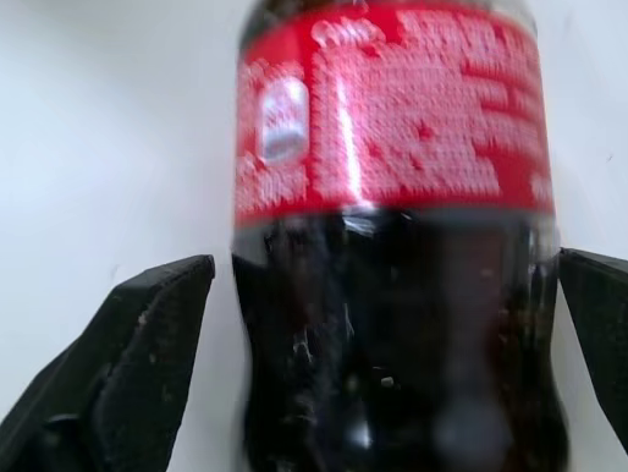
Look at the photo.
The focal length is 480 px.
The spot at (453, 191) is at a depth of 7.3 centimeters.
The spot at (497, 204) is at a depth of 7.3 centimeters.
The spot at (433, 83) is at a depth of 7.6 centimeters.
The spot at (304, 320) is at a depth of 7.4 centimeters.
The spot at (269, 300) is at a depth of 7.9 centimeters.
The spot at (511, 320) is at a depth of 7.3 centimeters.
